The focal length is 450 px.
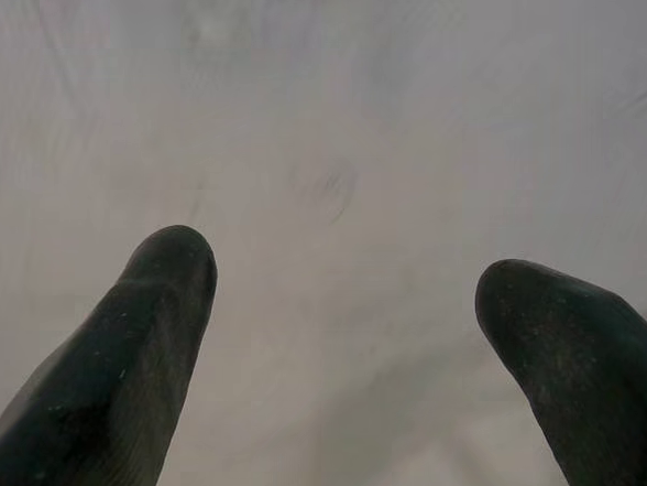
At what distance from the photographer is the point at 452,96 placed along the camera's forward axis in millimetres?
177

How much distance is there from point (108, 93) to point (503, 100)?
15.6cm

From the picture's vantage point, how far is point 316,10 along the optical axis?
154 millimetres

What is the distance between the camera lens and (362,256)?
0.239 meters

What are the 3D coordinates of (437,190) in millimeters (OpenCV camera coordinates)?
(53, -25, 208)

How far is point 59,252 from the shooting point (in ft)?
0.766

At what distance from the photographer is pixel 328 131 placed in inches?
7.41

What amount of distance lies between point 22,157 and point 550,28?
218mm

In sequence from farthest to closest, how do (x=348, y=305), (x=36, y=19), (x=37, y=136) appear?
(x=348, y=305) → (x=37, y=136) → (x=36, y=19)

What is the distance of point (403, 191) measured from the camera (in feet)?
0.686

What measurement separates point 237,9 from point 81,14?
0.177ft

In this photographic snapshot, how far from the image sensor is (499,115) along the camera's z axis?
182mm

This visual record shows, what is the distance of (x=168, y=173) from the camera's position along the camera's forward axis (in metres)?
0.201

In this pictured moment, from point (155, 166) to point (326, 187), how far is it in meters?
0.077

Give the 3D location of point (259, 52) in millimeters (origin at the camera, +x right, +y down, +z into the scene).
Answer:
(-24, -70, 164)

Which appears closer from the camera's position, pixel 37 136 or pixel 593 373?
pixel 593 373

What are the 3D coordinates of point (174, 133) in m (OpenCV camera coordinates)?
(-0.063, -0.046, 0.187)

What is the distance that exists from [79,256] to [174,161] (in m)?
0.085

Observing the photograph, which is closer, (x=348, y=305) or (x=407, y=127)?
(x=407, y=127)

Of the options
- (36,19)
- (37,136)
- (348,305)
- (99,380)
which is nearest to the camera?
(99,380)

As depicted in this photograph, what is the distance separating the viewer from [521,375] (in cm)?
8.6

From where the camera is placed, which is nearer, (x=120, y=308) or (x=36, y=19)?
(x=120, y=308)
